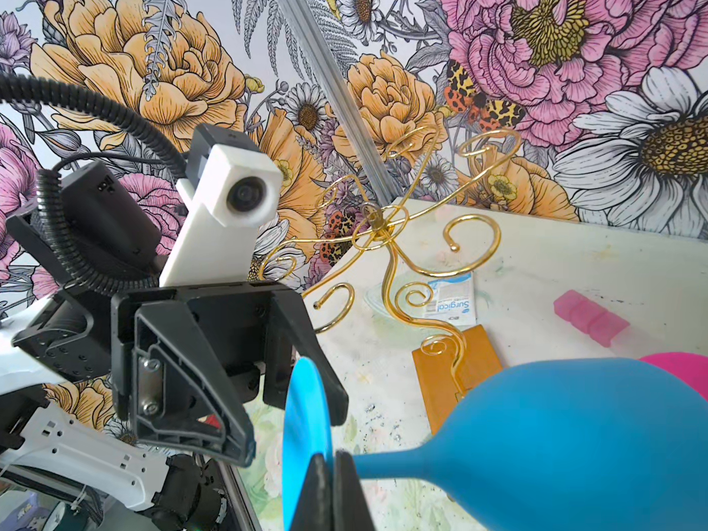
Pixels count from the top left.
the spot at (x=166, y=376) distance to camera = 15 centimeters
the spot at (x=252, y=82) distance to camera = 74 centimeters
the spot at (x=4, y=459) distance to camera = 34 centimeters
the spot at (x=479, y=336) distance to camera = 54 centimeters
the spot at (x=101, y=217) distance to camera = 20 centimeters
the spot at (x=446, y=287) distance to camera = 65 centimeters
